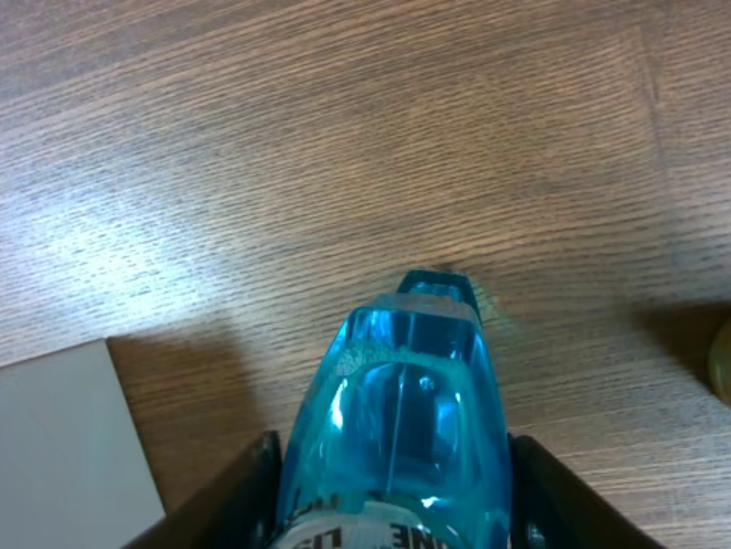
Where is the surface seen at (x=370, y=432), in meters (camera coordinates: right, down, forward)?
(0.001, 0.025, 0.077)

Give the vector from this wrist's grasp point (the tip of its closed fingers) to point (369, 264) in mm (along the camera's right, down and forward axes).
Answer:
(-5, -39, 113)

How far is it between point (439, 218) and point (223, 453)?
0.467 feet

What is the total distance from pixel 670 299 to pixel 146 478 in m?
0.238

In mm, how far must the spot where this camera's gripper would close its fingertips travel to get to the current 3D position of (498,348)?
115

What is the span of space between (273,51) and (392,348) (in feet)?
0.553

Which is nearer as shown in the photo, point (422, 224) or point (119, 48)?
point (422, 224)

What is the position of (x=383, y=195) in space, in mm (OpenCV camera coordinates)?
(8, -32, 204)

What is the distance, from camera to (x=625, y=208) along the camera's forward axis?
0.608 ft

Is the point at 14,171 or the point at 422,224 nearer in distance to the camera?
the point at 422,224

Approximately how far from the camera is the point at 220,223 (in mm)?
220

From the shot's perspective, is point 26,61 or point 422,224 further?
point 26,61

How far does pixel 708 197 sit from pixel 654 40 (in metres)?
0.064

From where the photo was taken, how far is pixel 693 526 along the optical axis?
7.41 inches

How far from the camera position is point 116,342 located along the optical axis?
0.768 feet

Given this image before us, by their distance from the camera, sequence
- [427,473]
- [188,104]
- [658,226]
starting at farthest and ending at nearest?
[188,104] > [658,226] > [427,473]

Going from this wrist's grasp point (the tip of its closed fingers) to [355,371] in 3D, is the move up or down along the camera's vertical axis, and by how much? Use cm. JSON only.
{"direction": "up", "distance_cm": 1.8}

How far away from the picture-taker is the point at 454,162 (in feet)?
0.648

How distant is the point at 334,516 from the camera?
6.9 centimetres

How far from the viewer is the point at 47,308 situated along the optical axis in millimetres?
240

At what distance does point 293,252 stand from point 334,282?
0.022 metres

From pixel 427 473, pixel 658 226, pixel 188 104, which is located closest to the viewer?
pixel 427 473

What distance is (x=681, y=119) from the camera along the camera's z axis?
0.586 feet

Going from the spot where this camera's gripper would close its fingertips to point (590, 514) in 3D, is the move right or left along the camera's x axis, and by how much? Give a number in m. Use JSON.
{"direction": "right", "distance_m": 0.021}

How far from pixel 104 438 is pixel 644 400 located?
0.732 ft

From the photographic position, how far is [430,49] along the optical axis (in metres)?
0.196

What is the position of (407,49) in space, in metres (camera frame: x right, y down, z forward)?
(0.017, -0.091, 0.198)
